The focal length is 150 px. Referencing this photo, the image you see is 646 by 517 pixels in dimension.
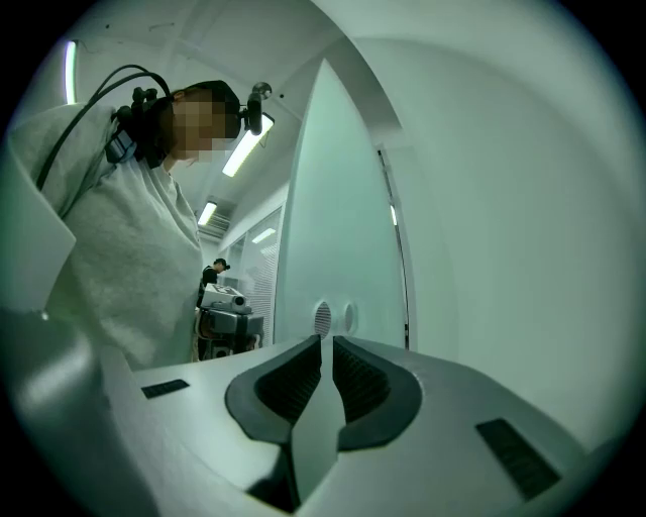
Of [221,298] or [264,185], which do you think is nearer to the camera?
[221,298]

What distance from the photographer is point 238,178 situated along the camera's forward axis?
9.429 ft

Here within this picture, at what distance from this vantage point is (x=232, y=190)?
3.203 m

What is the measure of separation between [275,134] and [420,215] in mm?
2602

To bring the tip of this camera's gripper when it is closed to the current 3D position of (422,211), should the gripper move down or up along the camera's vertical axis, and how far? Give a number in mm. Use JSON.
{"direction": "up", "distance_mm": 295}

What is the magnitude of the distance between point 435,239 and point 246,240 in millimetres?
2655

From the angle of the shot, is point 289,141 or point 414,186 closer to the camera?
point 414,186

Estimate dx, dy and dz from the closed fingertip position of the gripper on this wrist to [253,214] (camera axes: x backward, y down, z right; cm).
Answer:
(-241.6, -82.8, -124.4)

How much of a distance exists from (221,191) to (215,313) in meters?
4.172

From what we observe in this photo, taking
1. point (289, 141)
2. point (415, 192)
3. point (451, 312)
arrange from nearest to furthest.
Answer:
point (451, 312) → point (415, 192) → point (289, 141)

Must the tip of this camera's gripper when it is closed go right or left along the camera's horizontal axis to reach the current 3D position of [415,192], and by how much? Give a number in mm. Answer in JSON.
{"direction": "right", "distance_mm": 512}

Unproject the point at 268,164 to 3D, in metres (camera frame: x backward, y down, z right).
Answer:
(-2.609, -1.834, -1.075)

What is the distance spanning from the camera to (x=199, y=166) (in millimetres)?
2355

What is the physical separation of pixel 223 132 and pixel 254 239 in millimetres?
2195

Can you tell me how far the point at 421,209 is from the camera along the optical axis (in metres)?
0.701

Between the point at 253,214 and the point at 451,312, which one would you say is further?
the point at 253,214

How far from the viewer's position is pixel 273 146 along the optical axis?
7.469 ft

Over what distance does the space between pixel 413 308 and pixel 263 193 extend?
265.0 cm

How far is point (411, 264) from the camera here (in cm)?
69.7

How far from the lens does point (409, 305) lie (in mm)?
666

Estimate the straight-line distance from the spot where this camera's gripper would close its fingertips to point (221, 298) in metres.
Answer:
0.248

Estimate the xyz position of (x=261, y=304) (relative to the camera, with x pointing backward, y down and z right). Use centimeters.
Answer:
(-173.4, 56.3, -75.4)

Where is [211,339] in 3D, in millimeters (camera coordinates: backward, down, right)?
(-217, 146, -201)

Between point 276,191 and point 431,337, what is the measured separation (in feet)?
7.676

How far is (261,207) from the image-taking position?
2.313m

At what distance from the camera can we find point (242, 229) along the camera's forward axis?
280.3 cm

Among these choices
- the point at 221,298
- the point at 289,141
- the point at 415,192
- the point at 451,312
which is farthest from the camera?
the point at 289,141
